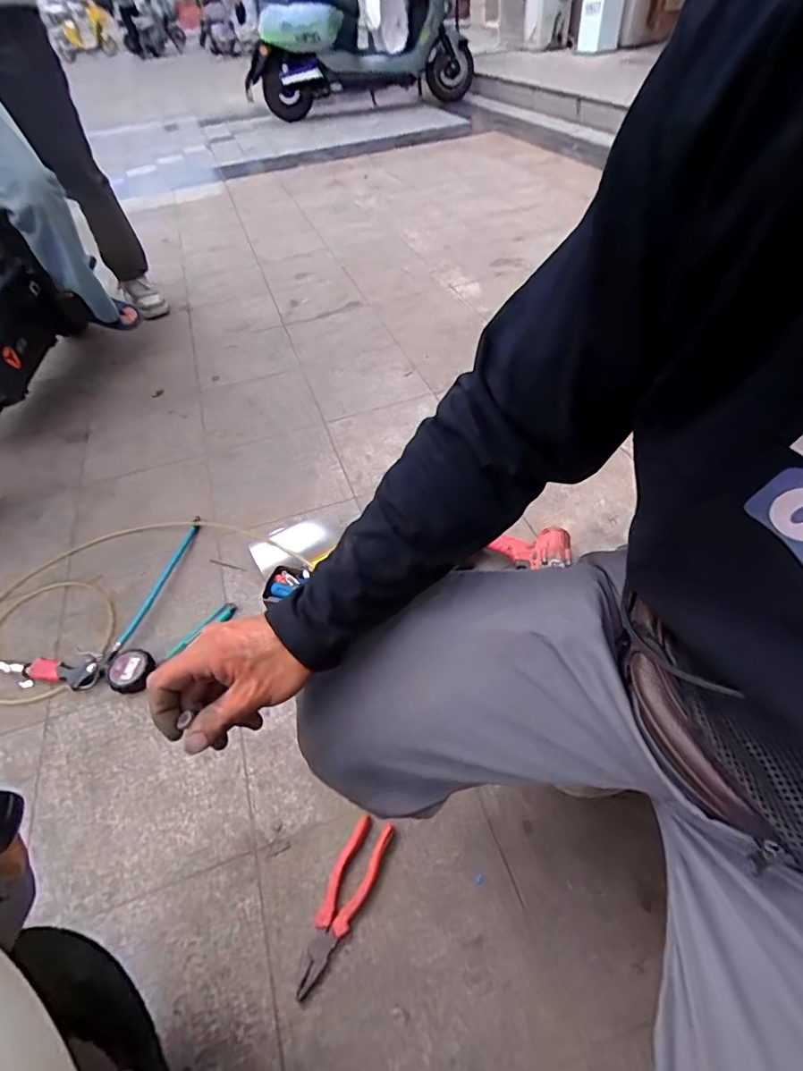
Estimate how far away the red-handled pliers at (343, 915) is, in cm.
61.8
